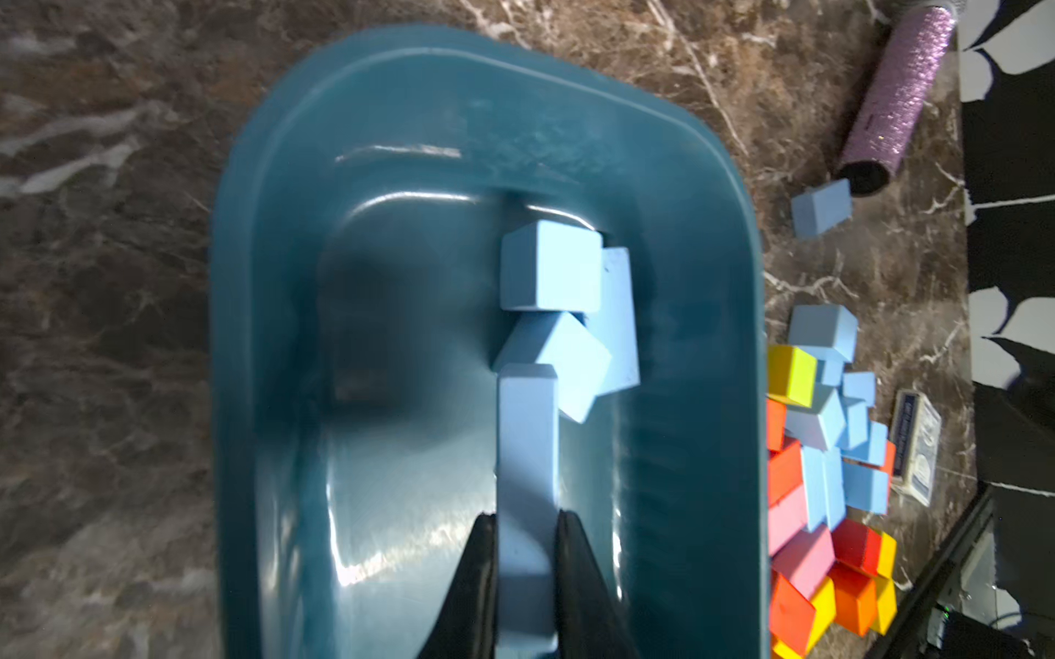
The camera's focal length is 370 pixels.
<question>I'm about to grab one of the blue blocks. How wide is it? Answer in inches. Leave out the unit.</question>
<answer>1.6</answer>
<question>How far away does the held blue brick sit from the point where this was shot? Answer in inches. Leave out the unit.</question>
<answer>3.4</answer>
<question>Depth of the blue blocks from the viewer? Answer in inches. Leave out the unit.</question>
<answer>5.3</answer>
